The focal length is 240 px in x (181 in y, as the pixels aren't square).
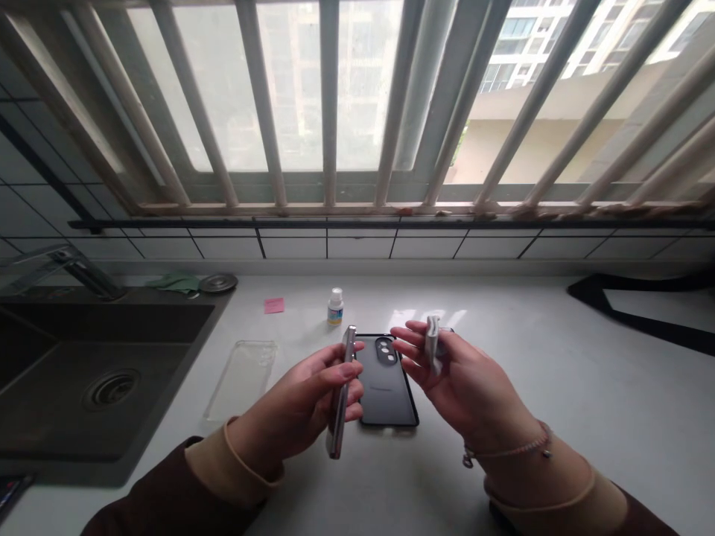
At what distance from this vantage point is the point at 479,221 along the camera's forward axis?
52.8 centimetres

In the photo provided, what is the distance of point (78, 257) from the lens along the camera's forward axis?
377 mm

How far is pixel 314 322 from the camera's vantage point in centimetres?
46.1

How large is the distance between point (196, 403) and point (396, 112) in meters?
0.635

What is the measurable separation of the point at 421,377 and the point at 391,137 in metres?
0.464

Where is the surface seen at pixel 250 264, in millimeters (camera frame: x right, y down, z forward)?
(-282, -11, 590)

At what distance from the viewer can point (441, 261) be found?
1.977ft

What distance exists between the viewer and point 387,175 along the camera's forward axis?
1.486ft

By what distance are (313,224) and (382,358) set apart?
358 mm

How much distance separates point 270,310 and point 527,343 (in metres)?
0.491

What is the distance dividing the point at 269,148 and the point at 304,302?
38.8cm

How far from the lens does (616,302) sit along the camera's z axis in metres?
0.540

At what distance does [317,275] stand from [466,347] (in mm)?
384

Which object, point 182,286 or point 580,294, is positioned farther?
point 580,294

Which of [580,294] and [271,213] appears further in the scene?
[580,294]

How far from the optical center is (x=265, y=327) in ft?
1.422

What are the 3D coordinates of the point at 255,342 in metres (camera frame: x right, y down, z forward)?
(-0.181, 0.177, 0.398)

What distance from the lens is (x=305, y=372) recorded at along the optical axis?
0.253 m

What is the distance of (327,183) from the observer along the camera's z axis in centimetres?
44.9

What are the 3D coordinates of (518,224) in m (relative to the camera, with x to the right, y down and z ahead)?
(0.326, -0.118, 0.546)
